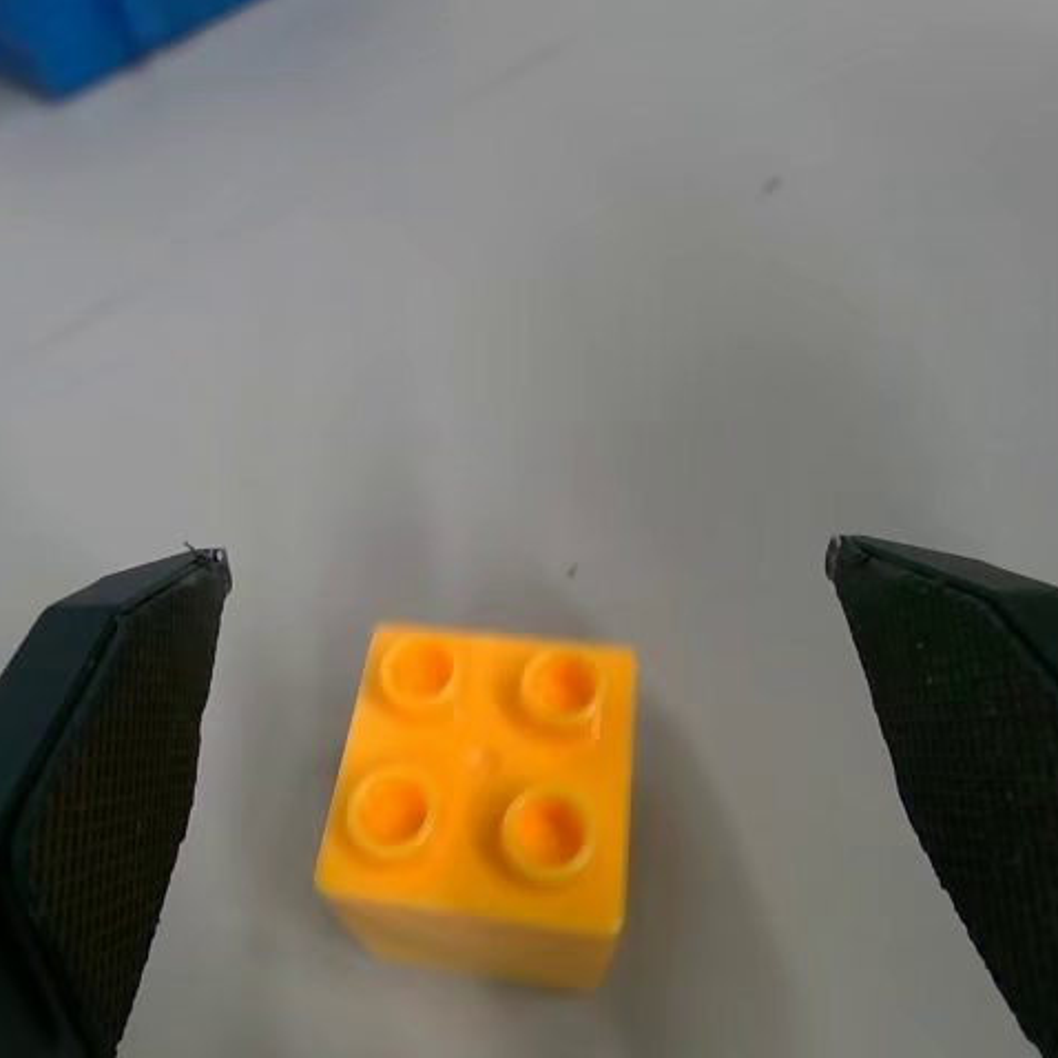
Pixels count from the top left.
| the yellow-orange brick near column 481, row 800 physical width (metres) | 0.04 |
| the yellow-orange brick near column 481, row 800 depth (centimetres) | 11 |
